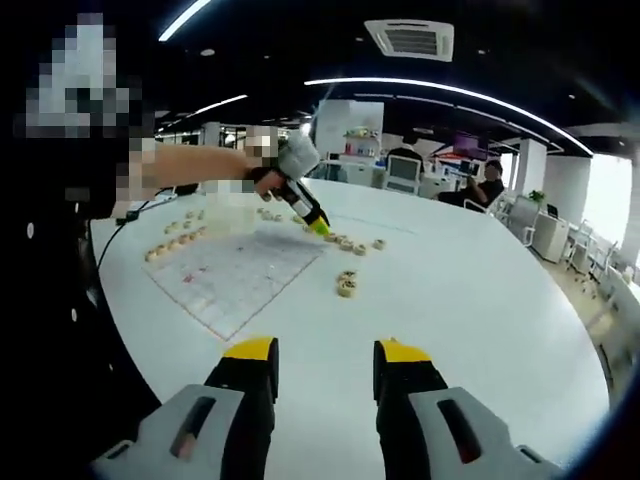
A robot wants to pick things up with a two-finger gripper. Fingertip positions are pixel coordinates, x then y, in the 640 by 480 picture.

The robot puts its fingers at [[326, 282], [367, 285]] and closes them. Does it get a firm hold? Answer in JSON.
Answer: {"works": true}

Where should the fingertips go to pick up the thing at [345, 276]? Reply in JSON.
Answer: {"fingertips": [[330, 283], [362, 286]]}

